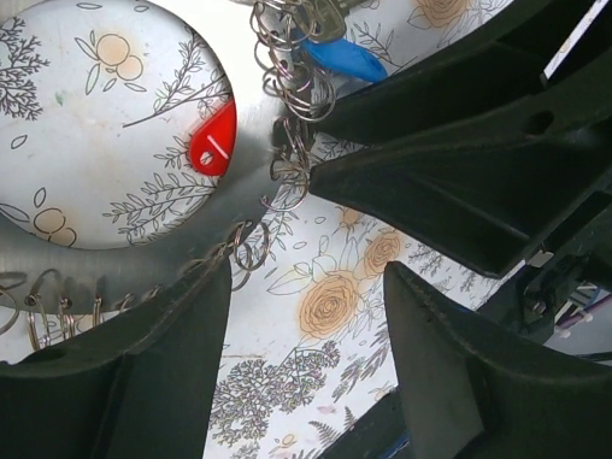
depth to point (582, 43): 6.4 inches
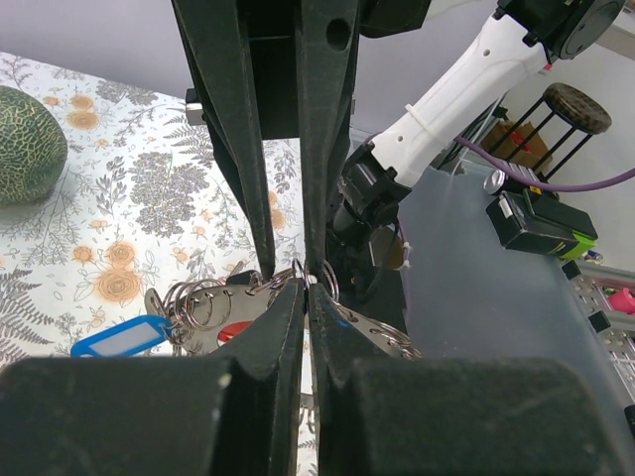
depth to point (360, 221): 20.5 inches
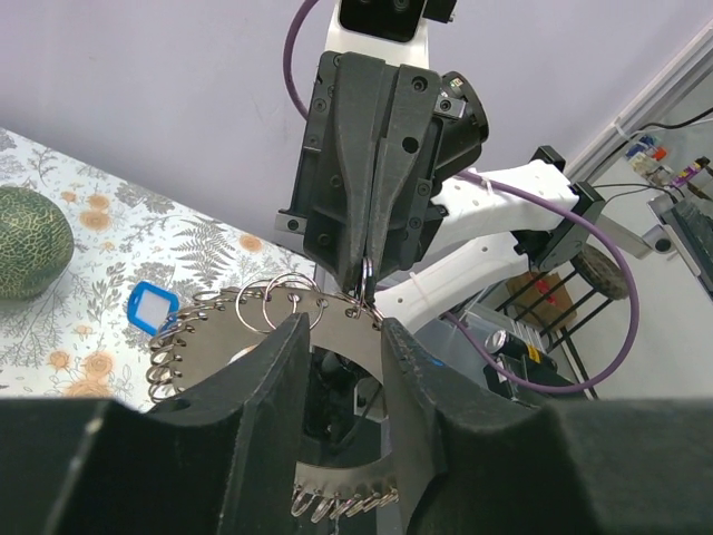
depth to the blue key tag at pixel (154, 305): 22.7 inches
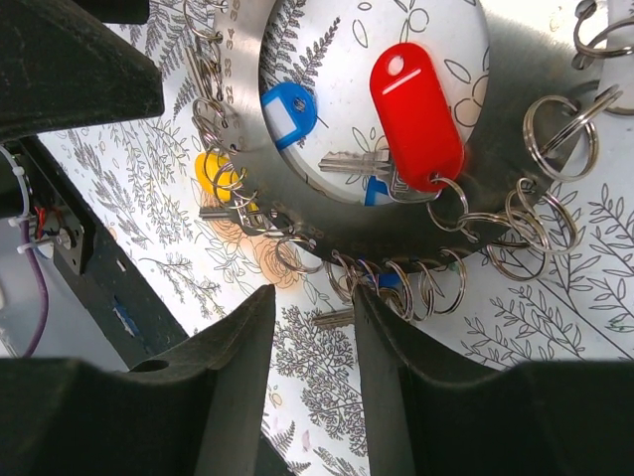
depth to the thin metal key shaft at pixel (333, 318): 7.1 inches
